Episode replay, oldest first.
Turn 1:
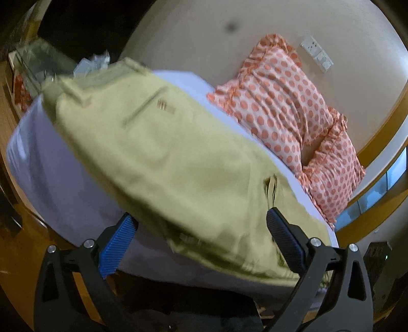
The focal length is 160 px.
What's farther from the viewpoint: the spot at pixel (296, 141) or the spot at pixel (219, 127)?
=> The spot at pixel (296, 141).
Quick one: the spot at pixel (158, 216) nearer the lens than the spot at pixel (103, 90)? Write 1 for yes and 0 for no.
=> 1
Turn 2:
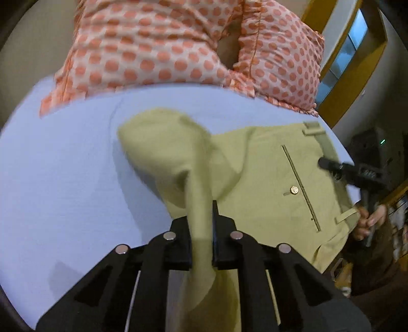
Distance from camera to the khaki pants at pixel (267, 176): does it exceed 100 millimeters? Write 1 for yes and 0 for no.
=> 1
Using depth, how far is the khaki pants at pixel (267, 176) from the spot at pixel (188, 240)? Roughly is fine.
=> 157 millimeters.
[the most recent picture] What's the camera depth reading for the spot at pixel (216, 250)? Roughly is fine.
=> 71 millimeters.
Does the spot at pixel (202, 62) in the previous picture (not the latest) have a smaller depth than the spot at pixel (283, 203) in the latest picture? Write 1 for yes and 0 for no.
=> 0
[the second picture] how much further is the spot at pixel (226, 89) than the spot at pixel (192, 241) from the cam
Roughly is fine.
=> 289 millimeters.
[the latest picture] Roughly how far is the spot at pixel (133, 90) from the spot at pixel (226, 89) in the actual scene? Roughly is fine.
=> 235 millimeters.
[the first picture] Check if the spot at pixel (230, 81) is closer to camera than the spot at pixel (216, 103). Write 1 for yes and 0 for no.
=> 0
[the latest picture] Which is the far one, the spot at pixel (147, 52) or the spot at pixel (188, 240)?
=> The spot at pixel (147, 52).
